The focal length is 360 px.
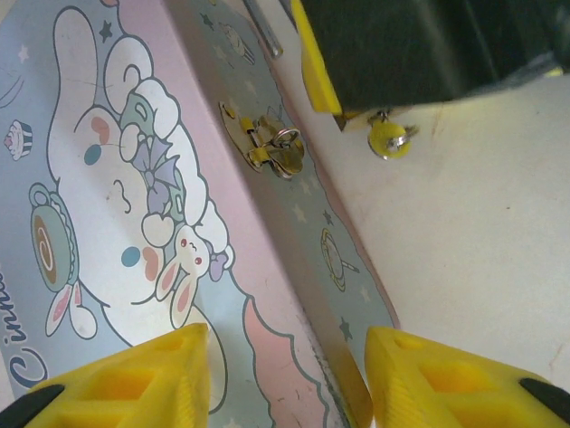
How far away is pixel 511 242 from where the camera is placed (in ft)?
0.40

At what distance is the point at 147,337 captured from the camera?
0.10 metres

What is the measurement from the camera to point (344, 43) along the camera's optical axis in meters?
0.08

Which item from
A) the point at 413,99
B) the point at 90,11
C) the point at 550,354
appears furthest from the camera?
the point at 550,354

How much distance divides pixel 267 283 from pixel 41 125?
92mm

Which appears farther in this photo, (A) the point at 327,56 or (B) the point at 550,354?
(B) the point at 550,354

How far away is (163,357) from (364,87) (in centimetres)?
7.1

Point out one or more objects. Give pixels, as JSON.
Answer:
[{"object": "small hasp", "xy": [271, 152]}]

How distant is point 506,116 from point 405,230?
0.05 m

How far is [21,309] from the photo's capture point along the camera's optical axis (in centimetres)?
12.4

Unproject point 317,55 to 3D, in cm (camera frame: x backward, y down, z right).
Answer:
(-8.6, -3.9, 0.8)

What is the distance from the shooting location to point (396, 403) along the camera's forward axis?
0.07 meters

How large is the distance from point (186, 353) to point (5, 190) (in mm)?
97

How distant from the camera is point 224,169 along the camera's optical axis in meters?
0.08

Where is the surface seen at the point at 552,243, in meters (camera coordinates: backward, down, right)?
(-0.117, 0.010, 0.089)

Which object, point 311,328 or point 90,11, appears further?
point 90,11

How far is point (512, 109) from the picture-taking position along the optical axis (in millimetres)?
120

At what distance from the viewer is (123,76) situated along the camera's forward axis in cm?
9.4
